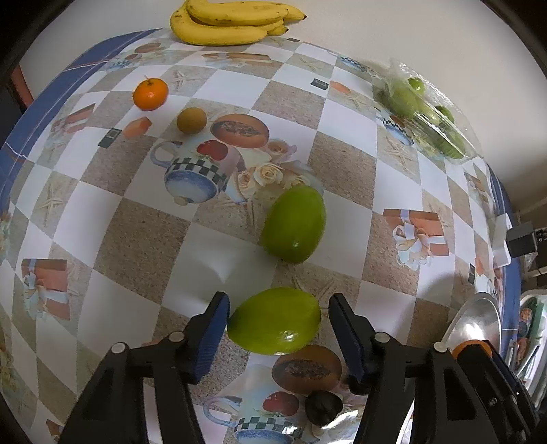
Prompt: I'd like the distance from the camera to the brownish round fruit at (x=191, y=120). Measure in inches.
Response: 5.5 in.

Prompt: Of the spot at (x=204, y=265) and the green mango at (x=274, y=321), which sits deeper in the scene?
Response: The spot at (x=204, y=265).

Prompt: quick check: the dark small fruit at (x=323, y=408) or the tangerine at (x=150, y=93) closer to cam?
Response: The dark small fruit.

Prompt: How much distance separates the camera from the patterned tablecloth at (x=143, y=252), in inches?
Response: 4.9 in.

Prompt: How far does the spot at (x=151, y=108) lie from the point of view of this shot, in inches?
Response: 5.9 in.

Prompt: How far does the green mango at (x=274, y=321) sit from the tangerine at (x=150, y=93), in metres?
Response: 0.217 m.

